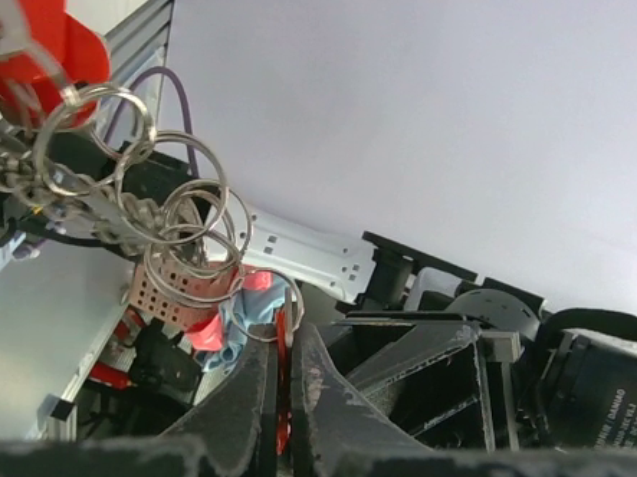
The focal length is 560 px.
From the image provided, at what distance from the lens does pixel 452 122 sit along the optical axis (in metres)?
0.700

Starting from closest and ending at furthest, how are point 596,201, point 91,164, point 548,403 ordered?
point 548,403 → point 91,164 → point 596,201

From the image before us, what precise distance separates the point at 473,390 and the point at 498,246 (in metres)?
0.643

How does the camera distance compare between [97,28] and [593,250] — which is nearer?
[97,28]

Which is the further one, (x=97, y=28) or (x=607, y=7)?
(x=607, y=7)

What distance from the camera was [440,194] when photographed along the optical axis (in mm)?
767

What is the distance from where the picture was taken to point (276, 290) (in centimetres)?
90.1

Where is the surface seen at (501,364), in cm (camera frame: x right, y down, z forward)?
(6.5, 4.5, 20.3)

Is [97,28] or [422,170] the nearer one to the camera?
[97,28]

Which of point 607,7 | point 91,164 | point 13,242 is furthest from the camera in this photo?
point 607,7

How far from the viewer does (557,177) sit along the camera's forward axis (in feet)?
2.358

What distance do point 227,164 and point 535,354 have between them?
23.56 inches

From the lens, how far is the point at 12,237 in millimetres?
443

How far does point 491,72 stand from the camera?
652 mm

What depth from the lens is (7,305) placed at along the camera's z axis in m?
0.509

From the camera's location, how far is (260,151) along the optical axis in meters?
0.779

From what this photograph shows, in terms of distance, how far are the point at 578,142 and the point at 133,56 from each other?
526 millimetres

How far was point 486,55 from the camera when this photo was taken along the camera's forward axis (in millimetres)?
642

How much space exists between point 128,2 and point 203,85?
19.2 centimetres

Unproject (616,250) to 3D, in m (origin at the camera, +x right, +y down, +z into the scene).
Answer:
(0.399, 0.017, 0.767)

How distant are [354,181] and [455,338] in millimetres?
602

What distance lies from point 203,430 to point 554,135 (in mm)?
694

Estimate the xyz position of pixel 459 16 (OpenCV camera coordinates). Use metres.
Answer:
(0.153, -0.242, 0.622)
